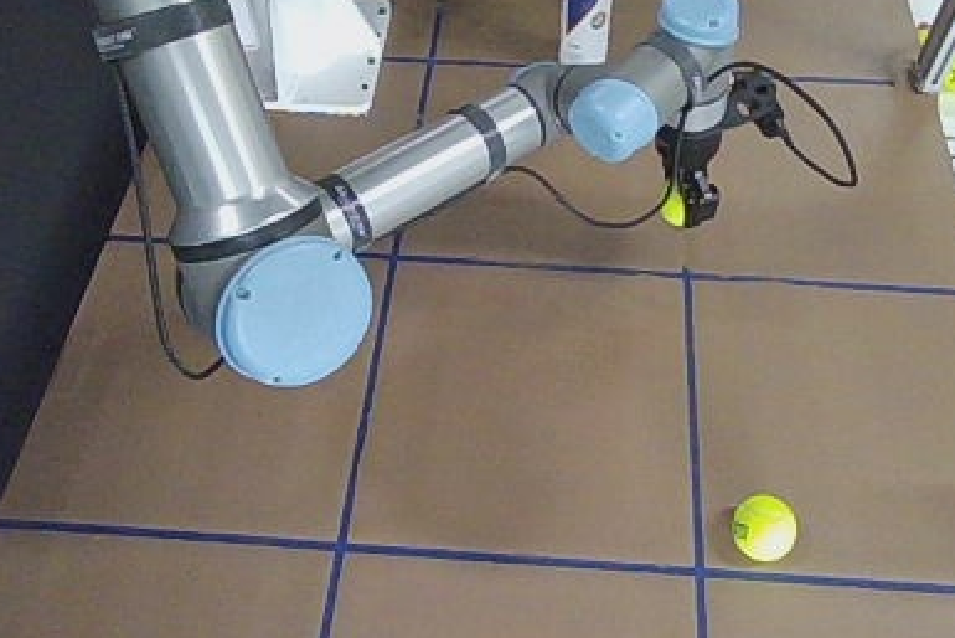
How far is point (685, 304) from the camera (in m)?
1.215
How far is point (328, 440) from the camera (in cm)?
109.8
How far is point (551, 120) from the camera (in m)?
0.946
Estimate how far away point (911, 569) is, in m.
1.009
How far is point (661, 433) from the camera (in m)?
1.106
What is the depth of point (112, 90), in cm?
63.4
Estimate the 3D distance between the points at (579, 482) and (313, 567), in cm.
31.3
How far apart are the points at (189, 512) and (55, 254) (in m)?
0.503
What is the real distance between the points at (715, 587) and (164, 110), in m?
0.740
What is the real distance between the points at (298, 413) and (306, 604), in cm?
23.3
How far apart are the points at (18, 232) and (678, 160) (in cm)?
85.7
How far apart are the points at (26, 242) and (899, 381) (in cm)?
115.7
